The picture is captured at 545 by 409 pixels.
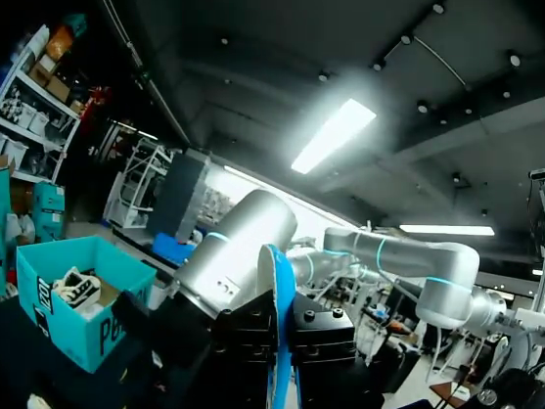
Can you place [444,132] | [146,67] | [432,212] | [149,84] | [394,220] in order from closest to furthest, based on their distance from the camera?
[444,132], [146,67], [149,84], [432,212], [394,220]

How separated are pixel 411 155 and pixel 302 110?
5.031ft

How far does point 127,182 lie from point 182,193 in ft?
8.590

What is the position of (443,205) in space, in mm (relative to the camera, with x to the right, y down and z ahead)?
(3052, -38, 2767)

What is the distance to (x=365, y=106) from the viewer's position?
1507 millimetres

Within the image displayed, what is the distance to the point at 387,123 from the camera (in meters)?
2.096

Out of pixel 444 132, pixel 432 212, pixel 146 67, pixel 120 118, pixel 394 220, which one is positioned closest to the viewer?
pixel 444 132

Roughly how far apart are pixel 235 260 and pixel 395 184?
3.592 metres

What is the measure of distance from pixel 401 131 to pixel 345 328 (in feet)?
8.881

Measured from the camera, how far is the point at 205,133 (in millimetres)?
4202

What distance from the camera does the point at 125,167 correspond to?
3.231 m

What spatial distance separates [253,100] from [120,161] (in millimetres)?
2845

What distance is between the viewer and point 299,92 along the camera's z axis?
229.9 cm

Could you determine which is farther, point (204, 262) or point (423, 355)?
point (423, 355)

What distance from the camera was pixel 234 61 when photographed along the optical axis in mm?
2136

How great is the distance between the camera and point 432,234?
3630mm

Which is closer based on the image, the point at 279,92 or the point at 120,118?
the point at 279,92

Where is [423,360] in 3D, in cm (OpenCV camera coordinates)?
(240.0, 245.3, 189.5)

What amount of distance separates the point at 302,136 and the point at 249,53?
1579mm

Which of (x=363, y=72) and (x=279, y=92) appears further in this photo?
(x=279, y=92)

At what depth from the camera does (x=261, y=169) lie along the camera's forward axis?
443.8 cm

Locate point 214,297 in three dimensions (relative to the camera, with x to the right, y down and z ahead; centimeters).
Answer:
(-6.3, 9.9, 20.0)

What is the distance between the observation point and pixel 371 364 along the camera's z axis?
1.410 m
